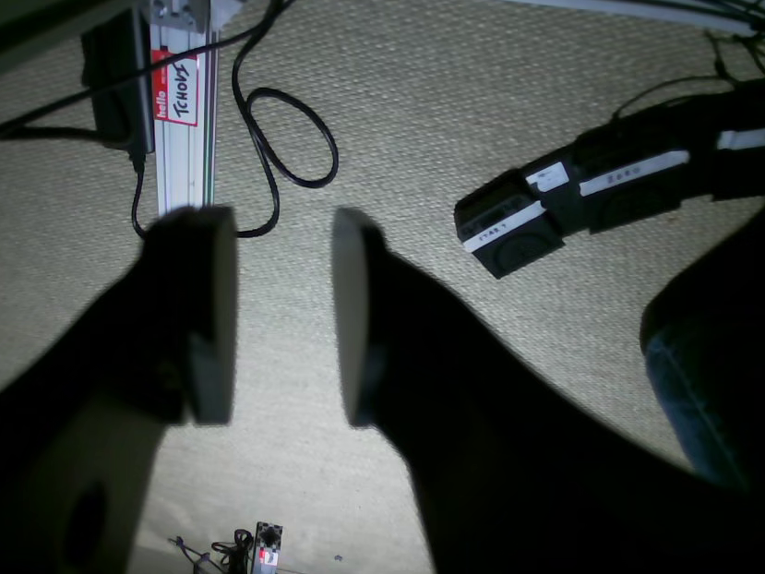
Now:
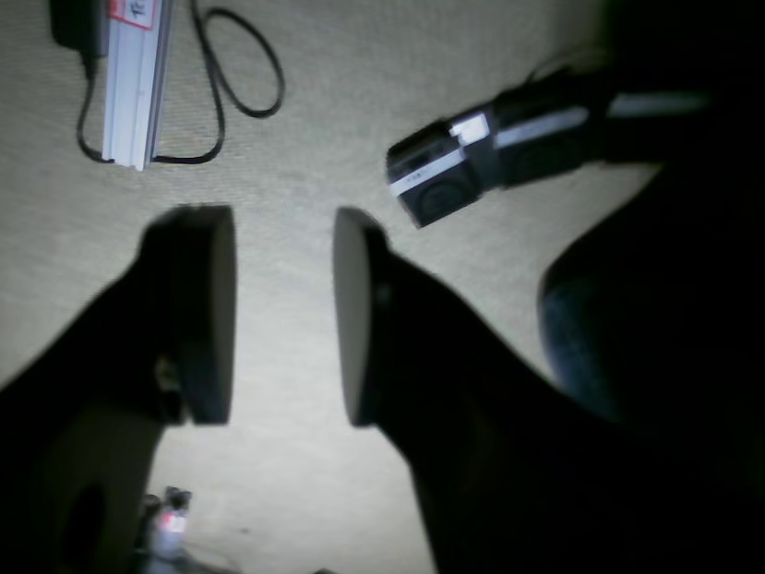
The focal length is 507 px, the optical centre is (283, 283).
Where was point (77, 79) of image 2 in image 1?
[126, 170]
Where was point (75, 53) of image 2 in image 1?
[123, 150]
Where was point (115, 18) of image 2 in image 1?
[160, 119]
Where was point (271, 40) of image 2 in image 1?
[320, 111]
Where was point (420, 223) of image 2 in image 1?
[498, 273]
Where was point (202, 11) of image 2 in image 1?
[245, 93]
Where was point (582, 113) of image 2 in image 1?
[682, 155]
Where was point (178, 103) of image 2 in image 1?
[230, 182]
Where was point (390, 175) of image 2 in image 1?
[463, 232]
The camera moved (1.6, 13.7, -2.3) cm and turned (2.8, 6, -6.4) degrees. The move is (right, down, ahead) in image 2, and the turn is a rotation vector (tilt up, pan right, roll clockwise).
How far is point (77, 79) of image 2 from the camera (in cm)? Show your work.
In image 1: (126, 170)
Lens distortion: small
Without the rotation = (126, 170) rotated by (-2.8, -6, 6.4) degrees = (81, 172)
Shift in y = 172 - 79 = 93 px
Pixels from centre = 172 - 283 = -111 px
Depth = (focal length * move down - pixels from centre * move ahead) / shift = (507 * 13.7 - (-111) * (-2.3)) / 93 = (6945.9 - 255.3) / 93 = 6690.6 / 93 = 71.9 cm
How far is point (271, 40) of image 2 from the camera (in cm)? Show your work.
In image 1: (320, 111)
Lens distortion: small
Without the rotation = (320, 111) rotated by (-2.8, -6, 6.4) degrees = (284, 141)
Shift in y = 141 - 40 = 101 px
Pixels from centre = 141 - 283 = -142 px
Depth = (focal length * move down - pixels from centre * move ahead) / shift = (507 * 13.7 - (-142) * (-2.3)) / 101 = (6945.9 - 326.6) / 101 = 6619.3 / 101 = 65.5 cm
